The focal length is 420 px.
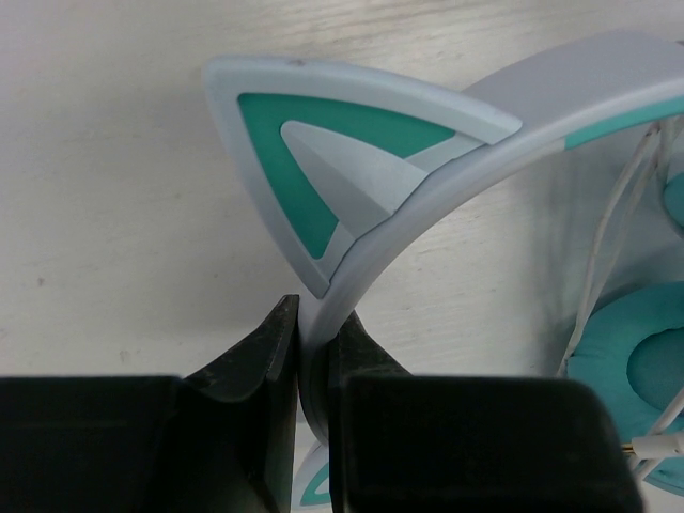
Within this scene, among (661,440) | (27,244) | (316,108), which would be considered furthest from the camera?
(27,244)

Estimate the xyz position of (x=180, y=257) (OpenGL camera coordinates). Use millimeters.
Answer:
(-61, 1, -166)

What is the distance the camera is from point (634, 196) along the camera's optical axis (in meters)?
0.17

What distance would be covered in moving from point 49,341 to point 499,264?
0.636 feet

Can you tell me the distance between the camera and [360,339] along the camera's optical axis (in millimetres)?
102

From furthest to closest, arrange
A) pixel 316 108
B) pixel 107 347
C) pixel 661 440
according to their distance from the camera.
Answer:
pixel 107 347 > pixel 661 440 > pixel 316 108

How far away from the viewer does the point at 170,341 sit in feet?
0.59

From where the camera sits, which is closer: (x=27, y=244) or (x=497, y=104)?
(x=497, y=104)

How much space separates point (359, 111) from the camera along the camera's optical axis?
7.1cm

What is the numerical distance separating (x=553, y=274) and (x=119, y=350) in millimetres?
191

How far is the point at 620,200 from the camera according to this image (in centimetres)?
16.9

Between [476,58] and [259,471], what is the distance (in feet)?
0.47

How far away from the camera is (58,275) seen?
16.5 centimetres

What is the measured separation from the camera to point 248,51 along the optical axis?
0.456 ft

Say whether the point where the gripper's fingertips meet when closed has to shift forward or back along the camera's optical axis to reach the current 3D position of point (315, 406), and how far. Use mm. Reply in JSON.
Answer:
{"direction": "back", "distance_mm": 34}

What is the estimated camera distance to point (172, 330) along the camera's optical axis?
179 mm

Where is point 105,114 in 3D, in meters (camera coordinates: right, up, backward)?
(-0.079, 0.050, -0.143)

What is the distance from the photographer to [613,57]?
7.4 centimetres

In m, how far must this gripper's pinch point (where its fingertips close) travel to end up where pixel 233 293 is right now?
0.04

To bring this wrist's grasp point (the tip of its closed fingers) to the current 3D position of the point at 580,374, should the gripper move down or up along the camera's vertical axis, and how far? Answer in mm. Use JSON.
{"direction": "down", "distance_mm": 30}

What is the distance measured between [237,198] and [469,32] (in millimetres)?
100

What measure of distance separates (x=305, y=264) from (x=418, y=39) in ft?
0.32

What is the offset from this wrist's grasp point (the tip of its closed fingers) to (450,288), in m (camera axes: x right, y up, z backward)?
(0.055, 0.005, -0.031)

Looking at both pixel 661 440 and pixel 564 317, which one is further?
pixel 564 317

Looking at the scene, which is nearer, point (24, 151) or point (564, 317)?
point (24, 151)

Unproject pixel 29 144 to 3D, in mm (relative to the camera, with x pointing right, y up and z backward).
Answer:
(-107, 41, -145)

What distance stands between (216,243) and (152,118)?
0.05 meters
